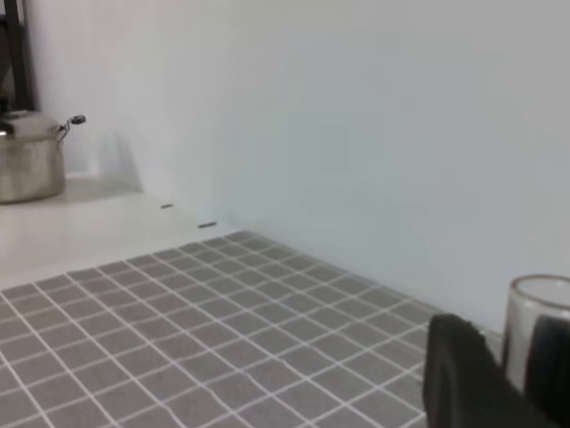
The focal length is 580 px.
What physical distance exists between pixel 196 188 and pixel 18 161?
1.152 feet

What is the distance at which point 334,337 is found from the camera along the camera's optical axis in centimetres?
58.1

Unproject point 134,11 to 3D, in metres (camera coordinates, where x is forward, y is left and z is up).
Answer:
(1.061, 0.269, 0.361)

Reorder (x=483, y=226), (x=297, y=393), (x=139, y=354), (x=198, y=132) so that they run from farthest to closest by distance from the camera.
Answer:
(x=198, y=132)
(x=483, y=226)
(x=139, y=354)
(x=297, y=393)

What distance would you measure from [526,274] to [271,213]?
1.254 ft

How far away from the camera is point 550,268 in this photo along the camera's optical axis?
542 mm

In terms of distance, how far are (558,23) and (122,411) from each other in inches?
18.65

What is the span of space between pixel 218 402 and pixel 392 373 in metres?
0.157

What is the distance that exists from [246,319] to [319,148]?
253 mm

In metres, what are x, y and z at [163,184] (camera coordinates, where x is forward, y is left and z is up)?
(1.104, 0.229, 0.056)

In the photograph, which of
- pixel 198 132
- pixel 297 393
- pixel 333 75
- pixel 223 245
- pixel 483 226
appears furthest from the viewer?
pixel 198 132

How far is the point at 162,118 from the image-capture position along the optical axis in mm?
1058

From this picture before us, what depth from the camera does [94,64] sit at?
124.5 centimetres

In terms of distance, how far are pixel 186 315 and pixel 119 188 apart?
25.84 inches

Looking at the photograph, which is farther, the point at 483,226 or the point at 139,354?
the point at 483,226

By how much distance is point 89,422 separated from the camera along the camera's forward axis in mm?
442

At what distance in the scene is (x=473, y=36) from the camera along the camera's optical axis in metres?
0.557

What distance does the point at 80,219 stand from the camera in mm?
980

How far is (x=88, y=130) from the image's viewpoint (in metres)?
1.338

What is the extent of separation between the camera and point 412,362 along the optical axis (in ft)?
1.760

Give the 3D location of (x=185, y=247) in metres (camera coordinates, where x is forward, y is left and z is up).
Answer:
(0.842, 0.145, -0.049)

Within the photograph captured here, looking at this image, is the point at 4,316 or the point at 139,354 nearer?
the point at 139,354

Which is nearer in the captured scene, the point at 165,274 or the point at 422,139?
the point at 422,139
